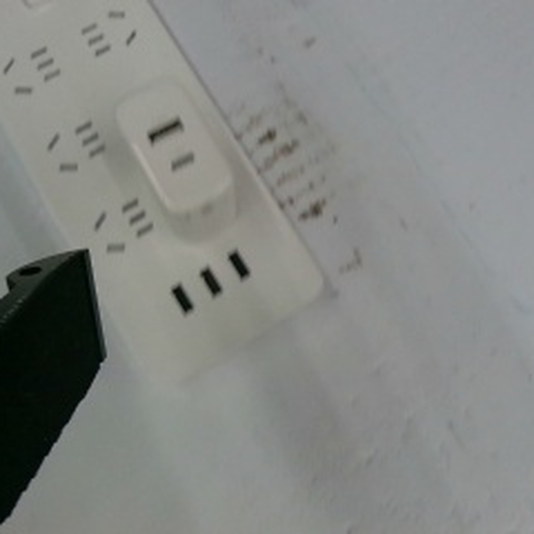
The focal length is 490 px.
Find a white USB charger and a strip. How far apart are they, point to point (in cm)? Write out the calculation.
White USB charger: pixel (174, 163), depth ~ 19.6 cm
Strip: pixel (134, 190), depth ~ 21.0 cm
Offset across the image ~ 2.2 cm
Depth offset = 21.0 - 19.6 = 1.4 cm
Straight-line distance = sqrt(offset across the image**2 + depth offset**2) = sqrt(2.2**2 + 1.4**2) = 2.6 cm
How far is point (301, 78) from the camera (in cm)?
25.9
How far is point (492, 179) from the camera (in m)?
0.259
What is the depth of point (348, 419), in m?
0.230
